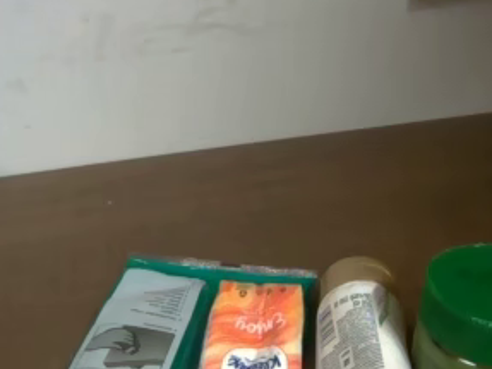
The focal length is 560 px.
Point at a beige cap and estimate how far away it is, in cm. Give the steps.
Pixel: (357, 268)
Opposite edges: (322, 279), (388, 269)
Size in pixels = sqrt((388 - 322)**2 + (279 - 269)**2) = 67 px
True size ~ 3.9 cm
Distance = focal length * true size / size in pixels = 560 * 3.9 / 67 = 32.6 cm
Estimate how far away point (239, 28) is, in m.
0.569
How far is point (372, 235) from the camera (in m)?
0.448
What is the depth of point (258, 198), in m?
0.521
